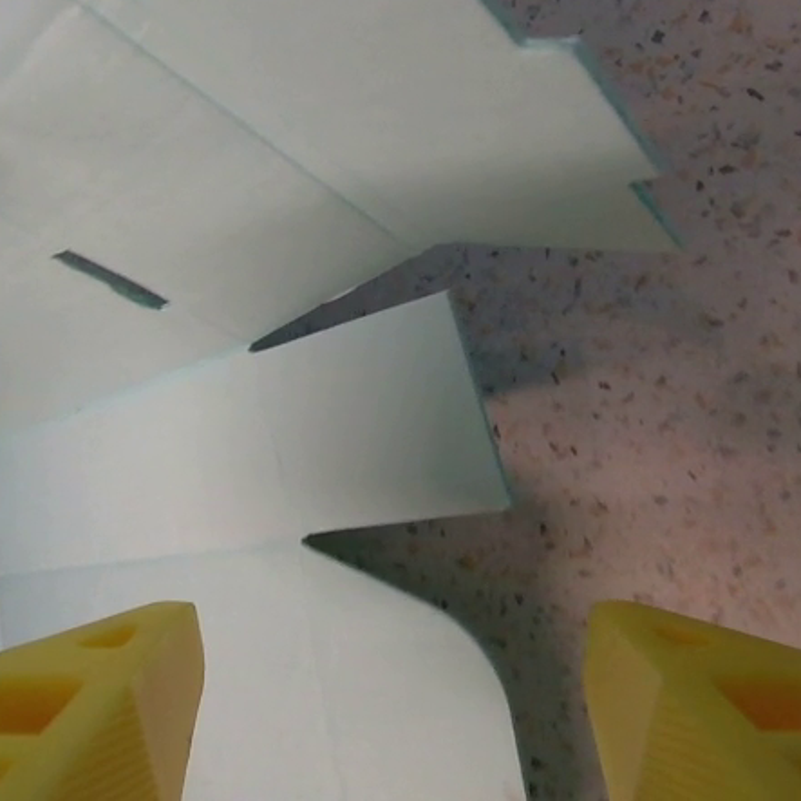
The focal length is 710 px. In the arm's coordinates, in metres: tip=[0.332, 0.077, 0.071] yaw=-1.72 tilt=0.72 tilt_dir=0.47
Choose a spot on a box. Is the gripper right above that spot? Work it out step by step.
Box: at (216, 205)
Going straight down, the gripper lands at: (522, 567)
Error right in the picture ≈ -0.022 m
Error up in the picture ≈ 0.059 m
Picture right, in the arm's axes = (cos(yaw), sin(yaw)) = (cos(-1.72), sin(-1.72)) = (-0.149, -0.989)
Picture up, in the arm's axes = (-sin(yaw), cos(yaw)) = (0.989, -0.149)
Move = error right × picture right + error up × picture up = -0.022 × (-0.149, -0.989) + 0.059 × (0.989, -0.149) = (0.062, 0.013) m
Target = tip + move = (0.332, 0.077) + (0.062, 0.013) = (0.394, 0.090) m
Distance to move = √(0.062² + 0.013²) = 0.063 m
Lined up (within 0.02 m)? 0.063 ≥ 0.02, so no
